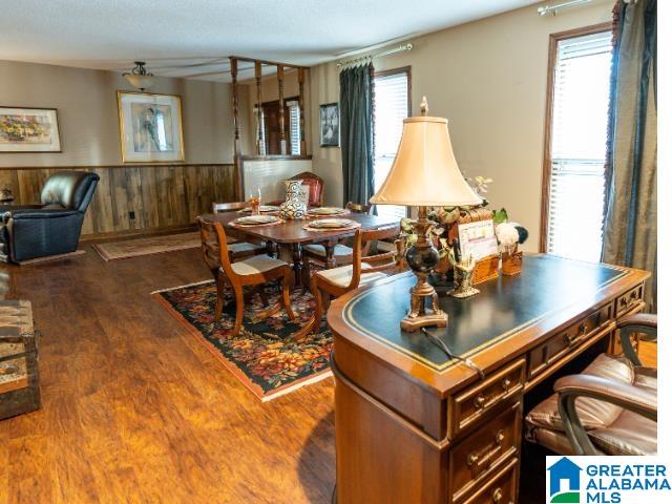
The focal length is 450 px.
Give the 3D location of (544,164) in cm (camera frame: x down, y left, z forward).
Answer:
(-73, -174, 378)

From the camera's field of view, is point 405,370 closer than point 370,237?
Yes

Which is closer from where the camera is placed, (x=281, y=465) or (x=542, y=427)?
(x=542, y=427)

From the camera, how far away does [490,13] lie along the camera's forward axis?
3.91 m

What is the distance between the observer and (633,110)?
3.07m

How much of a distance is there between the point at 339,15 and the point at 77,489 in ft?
12.6

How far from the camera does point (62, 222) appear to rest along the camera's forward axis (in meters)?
5.28

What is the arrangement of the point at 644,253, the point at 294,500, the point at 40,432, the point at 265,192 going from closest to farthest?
the point at 294,500
the point at 40,432
the point at 644,253
the point at 265,192

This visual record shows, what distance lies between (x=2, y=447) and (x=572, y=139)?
13.4ft

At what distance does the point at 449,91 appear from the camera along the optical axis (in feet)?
14.6

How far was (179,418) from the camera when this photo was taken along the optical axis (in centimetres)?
217

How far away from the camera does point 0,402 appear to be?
7.00 feet

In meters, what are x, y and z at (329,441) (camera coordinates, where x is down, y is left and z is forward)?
(0.83, 0.03, 1.98)

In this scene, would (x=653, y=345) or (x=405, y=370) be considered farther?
(x=653, y=345)

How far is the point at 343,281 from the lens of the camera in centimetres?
280

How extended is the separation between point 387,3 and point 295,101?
3348mm

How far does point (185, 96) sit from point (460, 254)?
22.3ft

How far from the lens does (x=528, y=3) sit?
12.1ft

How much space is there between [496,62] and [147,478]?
404cm

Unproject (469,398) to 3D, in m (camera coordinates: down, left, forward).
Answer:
(0.35, -0.32, 1.08)

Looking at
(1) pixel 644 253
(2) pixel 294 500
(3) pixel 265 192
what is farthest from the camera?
(3) pixel 265 192

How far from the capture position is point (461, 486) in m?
1.15

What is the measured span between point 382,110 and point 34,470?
4.61m
